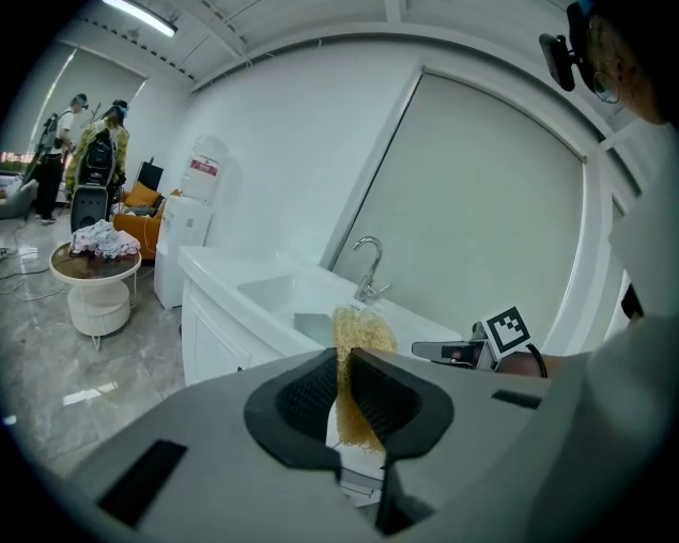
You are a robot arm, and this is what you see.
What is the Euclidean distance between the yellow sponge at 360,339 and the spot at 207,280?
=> 40.5 centimetres
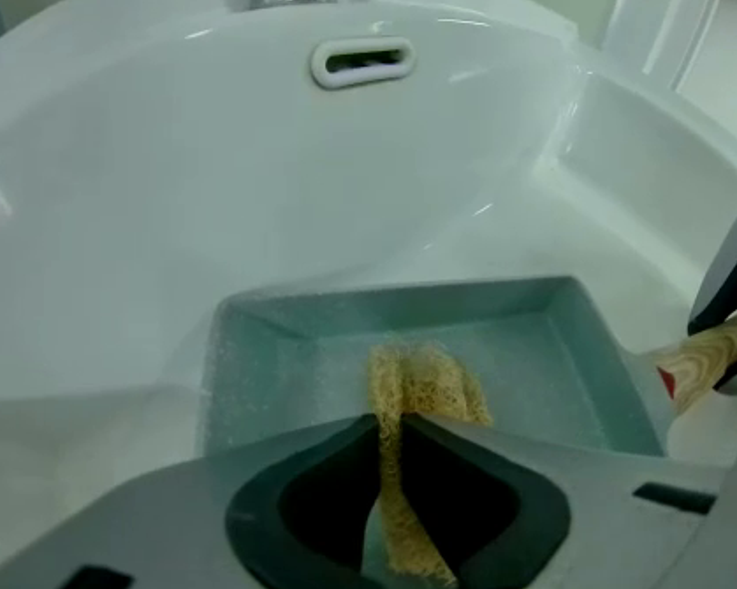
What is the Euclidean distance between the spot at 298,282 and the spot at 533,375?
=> 14.2 centimetres
